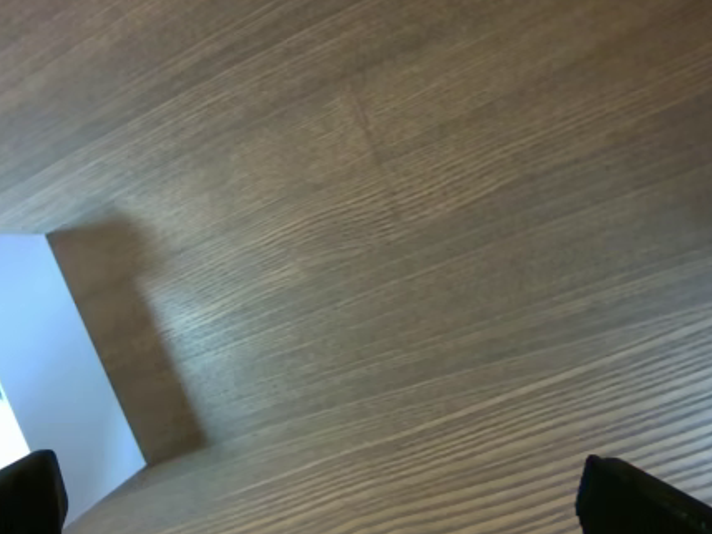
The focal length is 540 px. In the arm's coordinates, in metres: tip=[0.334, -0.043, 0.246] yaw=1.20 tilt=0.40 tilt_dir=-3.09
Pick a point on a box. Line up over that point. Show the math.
Box: at (2, 269)
Where the gripper would land: (405, 309)
Gap right in the picture ≈ -0.260 m
Gap up in the picture ≈ 0.025 m
Picture right, in the arm's axes = (cos(yaw), sin(yaw)) = (cos(1.20), sin(1.20)) = (0.362, 0.932)
Picture up, in the arm's axes = (-sin(yaw), cos(yaw)) = (-0.932, 0.362)
Move = gap right * picture right + gap up * picture up = -0.260 * (0.362, 0.932) + 0.025 * (-0.932, 0.362) = (-0.117, -0.233) m
Goal = tip + move = (0.334, -0.043) + (-0.117, -0.233) = (0.217, -0.276) m
Length of the move = sqrt((-0.117)^2 + (-0.233)^2) = 0.261 m
Lined up before the move (within 0.02 m)? 0.261 >= 0.02, so no
